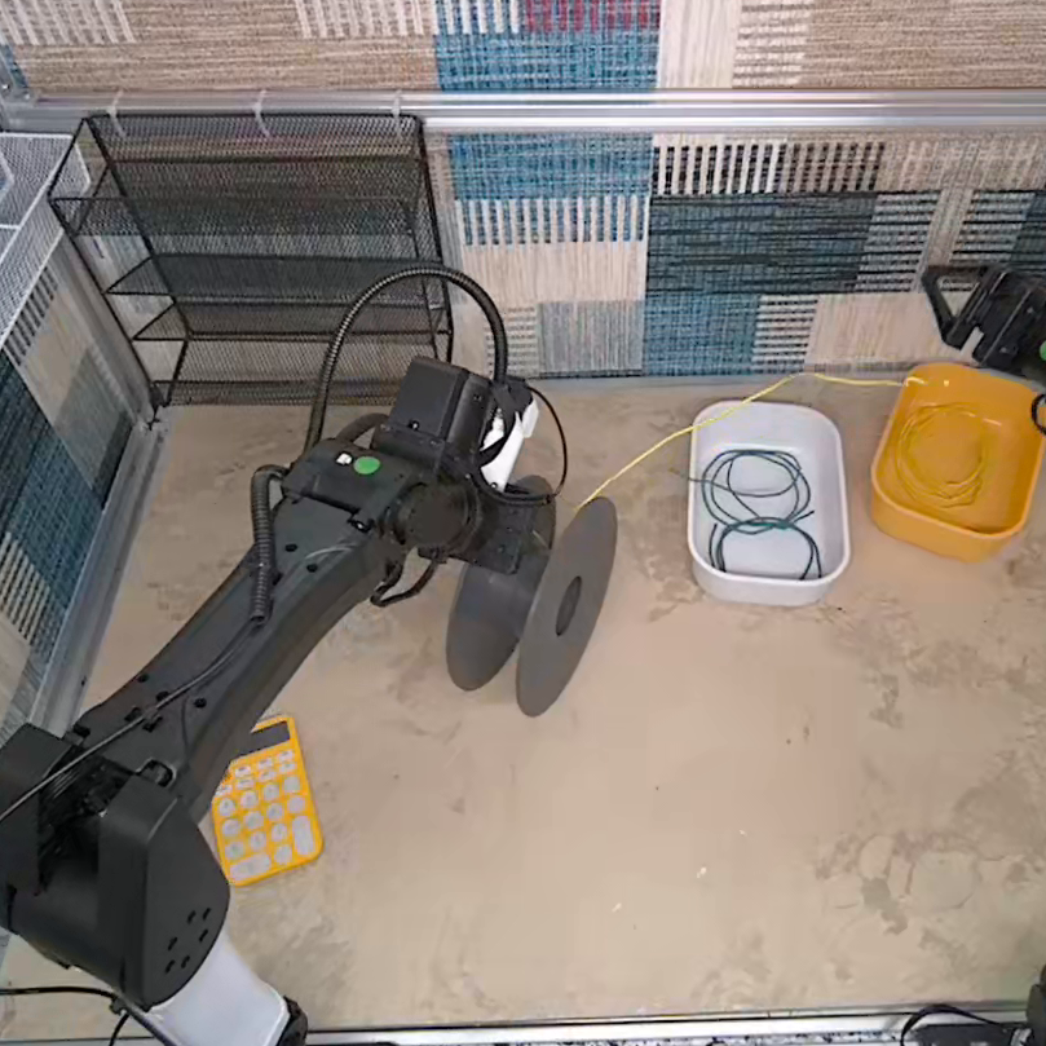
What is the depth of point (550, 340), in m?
1.236
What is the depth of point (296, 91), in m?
0.961
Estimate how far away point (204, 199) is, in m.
1.062
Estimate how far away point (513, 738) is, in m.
0.938
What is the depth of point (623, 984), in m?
0.796
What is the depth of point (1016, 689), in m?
0.972
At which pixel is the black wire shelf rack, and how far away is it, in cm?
(243, 260), 112.3 cm
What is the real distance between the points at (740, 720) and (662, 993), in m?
0.255
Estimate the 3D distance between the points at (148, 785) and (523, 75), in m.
0.769
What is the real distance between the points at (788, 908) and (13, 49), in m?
1.050
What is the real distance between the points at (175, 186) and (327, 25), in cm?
26.1
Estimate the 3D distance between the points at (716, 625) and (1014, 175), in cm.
59.3
